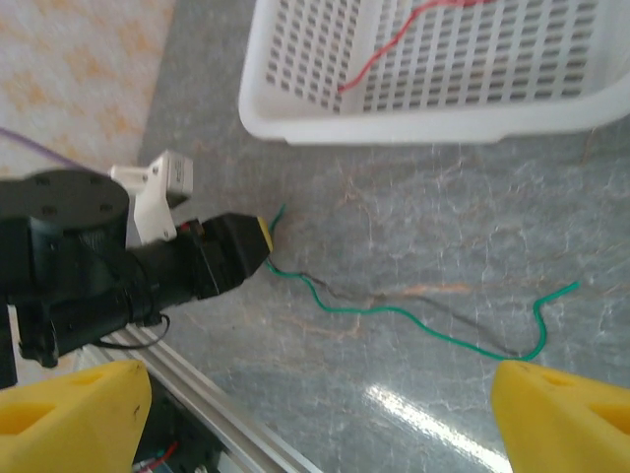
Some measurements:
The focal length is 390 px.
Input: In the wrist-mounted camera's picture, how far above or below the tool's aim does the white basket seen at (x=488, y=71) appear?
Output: Up: 56 mm
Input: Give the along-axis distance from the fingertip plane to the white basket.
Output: 239 mm
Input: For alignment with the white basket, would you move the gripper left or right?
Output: Right
